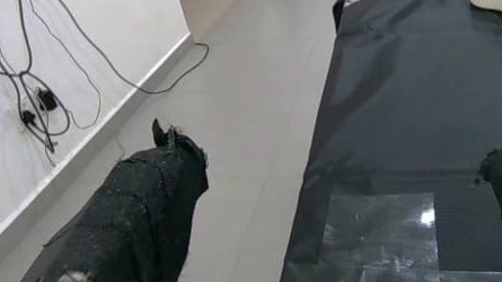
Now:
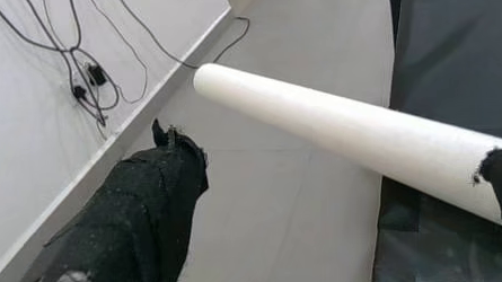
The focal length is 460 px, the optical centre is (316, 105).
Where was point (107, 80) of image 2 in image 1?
[58, 105]
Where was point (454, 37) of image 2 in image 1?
[372, 84]
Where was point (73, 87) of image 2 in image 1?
[22, 112]
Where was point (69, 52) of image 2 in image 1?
[18, 76]
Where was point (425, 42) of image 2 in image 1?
[347, 88]
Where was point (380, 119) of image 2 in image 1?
moved
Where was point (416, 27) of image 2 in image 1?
[341, 73]
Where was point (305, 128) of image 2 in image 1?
moved
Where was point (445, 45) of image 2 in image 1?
[363, 92]
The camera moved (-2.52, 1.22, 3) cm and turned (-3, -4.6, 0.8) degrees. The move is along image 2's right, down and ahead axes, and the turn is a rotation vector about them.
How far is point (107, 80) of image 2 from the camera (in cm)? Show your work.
Match in image 1: (58, 105)
Lens distortion: small
Without the rotation = (58, 105) rotated by (3, 4.6, -0.8) degrees = (104, 85)
Disparity in y = 85 - 80 = 5 px, too small to triangulate
Depth by eye ≈ 141.6 cm
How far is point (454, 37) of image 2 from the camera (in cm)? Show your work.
Match in image 1: (372, 84)
Lens distortion: small
Without the rotation = (372, 84) rotated by (3, 4.6, -0.8) degrees = (410, 58)
Disparity in x = 410 - 454 = -44 px
Pixels from centre = 410 - 316 = 94 px
Depth = (focal length · move right - pixels from centre · move ahead) / disparity = (460 · (-2.52) - 94 · 3) / (-44) = (-1159.2 - 282) / (-44) = -1441.2 / (-44) = 32.8 cm
